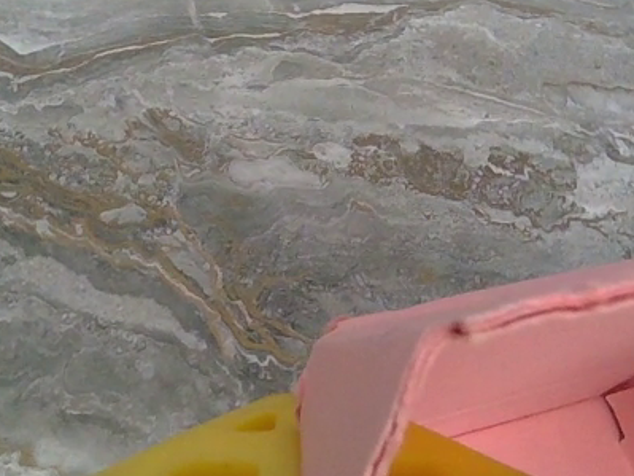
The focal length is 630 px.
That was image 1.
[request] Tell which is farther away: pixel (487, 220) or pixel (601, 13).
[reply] pixel (601, 13)
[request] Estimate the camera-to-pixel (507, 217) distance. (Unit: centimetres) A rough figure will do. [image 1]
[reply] 29
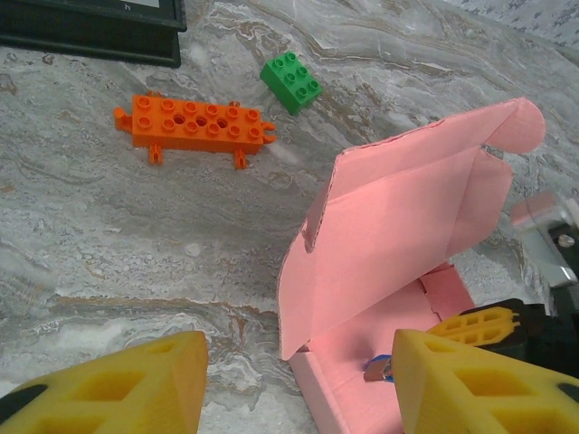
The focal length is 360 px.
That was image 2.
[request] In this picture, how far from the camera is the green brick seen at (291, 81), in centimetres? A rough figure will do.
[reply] 31
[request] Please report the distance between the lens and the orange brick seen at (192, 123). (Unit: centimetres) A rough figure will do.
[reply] 26
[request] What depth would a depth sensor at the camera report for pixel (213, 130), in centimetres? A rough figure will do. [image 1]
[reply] 26
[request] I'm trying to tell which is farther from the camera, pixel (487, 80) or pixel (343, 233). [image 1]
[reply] pixel (487, 80)
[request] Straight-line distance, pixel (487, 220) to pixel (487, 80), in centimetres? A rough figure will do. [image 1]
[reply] 9
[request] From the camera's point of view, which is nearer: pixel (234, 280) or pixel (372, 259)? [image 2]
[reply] pixel (372, 259)
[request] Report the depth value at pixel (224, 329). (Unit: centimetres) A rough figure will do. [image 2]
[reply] 25
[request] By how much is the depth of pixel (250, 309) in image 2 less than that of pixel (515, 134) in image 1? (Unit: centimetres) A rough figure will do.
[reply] 6
